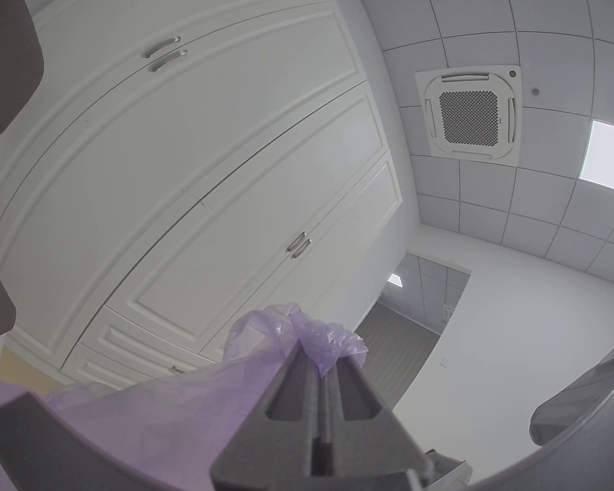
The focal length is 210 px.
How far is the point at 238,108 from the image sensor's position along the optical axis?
1.839ft

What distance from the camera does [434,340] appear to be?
571.0cm

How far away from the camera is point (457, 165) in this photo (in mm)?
1847

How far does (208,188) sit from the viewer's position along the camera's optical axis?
597 mm

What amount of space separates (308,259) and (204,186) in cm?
53.4

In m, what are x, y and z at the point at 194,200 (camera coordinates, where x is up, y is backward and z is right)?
(0.129, -0.584, -0.334)

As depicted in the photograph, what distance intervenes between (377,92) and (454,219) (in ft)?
6.287

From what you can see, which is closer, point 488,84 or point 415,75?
point 488,84

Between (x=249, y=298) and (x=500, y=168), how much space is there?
7.721 ft

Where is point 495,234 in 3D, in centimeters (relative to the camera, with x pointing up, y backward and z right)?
(9.7, -208.3, 234.5)

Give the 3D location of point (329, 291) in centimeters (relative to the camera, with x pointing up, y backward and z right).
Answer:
(-24.2, -110.9, 11.9)

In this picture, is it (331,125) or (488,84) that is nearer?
(331,125)

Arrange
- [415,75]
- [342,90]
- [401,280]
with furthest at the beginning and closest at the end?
[401,280] > [415,75] > [342,90]

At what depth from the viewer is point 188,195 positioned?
1.867 feet

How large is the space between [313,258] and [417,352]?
684.9 centimetres

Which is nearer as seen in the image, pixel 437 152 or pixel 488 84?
pixel 488 84

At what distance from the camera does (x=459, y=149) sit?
1.655m

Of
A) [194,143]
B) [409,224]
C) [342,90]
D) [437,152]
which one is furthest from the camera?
[409,224]

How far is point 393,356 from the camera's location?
243.11 inches

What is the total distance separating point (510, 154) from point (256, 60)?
2.091 meters

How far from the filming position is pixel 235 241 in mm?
713

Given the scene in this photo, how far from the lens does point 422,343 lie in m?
5.932

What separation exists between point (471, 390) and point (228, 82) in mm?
2813
